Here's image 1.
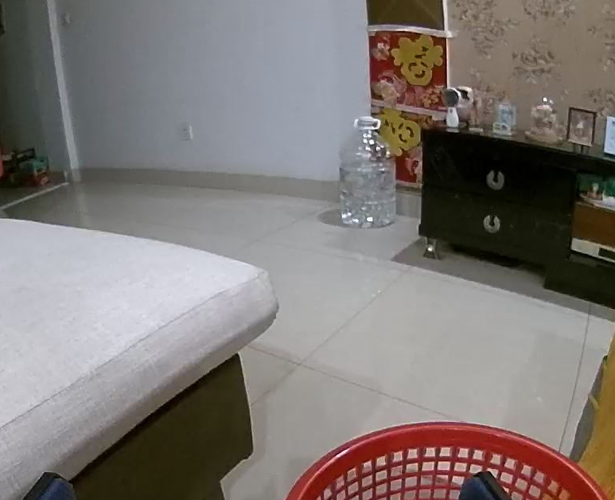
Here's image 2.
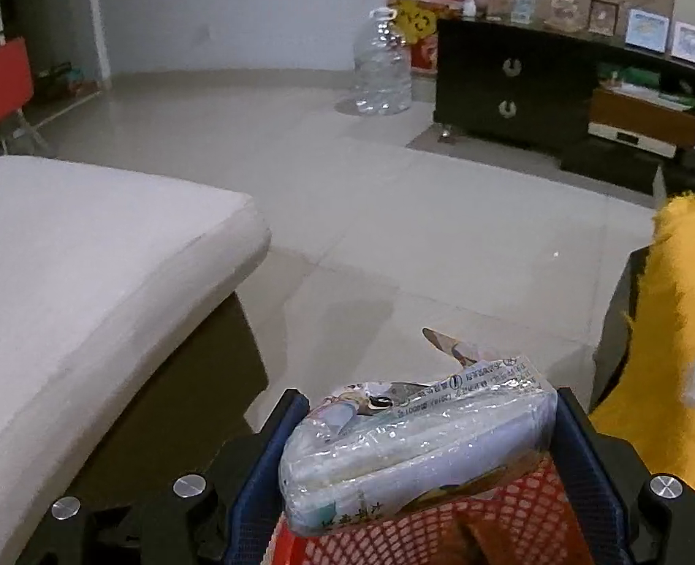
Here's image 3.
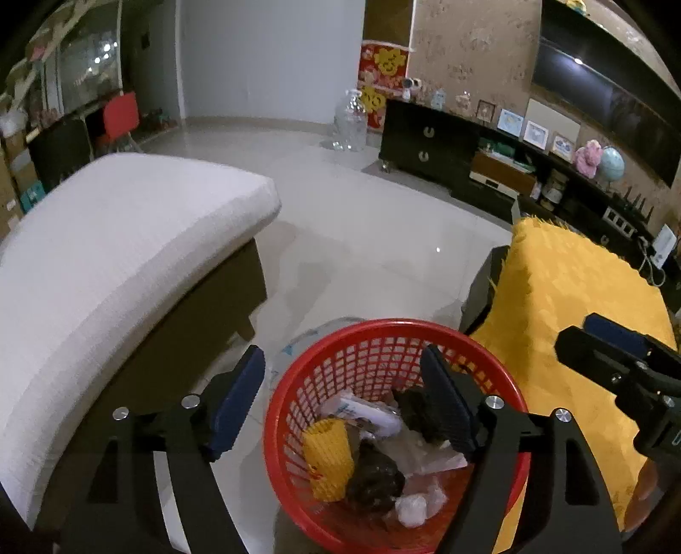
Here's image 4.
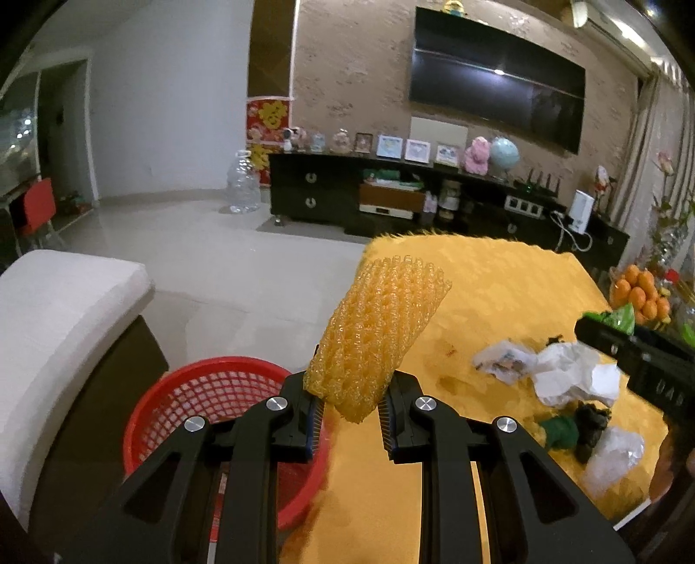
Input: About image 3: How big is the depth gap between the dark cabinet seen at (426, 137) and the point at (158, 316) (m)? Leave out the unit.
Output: 0.86
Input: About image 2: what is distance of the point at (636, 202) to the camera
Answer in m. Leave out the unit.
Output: 1.13
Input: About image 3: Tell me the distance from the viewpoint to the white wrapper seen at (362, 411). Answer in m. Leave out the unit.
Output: 0.21
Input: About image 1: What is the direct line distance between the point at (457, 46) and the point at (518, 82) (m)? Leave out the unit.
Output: 0.27
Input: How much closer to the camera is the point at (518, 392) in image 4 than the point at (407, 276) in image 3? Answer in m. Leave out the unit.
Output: 0.59
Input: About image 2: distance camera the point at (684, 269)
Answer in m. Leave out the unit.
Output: 0.34
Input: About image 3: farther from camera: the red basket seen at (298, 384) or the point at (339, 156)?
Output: point at (339, 156)
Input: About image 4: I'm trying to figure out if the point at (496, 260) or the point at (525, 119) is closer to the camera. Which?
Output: point at (496, 260)
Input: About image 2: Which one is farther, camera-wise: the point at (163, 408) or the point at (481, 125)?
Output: point at (481, 125)
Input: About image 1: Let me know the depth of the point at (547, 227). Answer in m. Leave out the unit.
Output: 1.39
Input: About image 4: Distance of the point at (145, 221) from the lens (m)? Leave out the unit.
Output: 1.63
